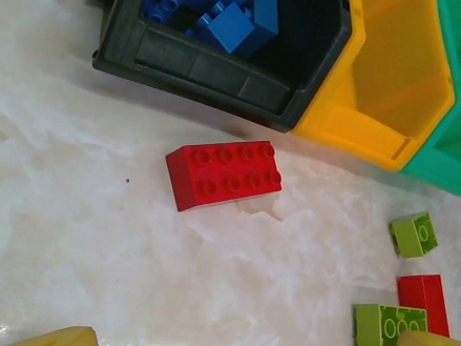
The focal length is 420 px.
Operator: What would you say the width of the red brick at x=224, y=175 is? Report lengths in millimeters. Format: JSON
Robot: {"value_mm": 32}
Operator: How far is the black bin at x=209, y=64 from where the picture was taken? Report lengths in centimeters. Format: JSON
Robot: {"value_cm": 20.5}
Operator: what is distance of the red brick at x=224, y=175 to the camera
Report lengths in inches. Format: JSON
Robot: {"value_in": 8.8}
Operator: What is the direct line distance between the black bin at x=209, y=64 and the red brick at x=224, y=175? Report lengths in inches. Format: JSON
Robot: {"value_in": 2.3}
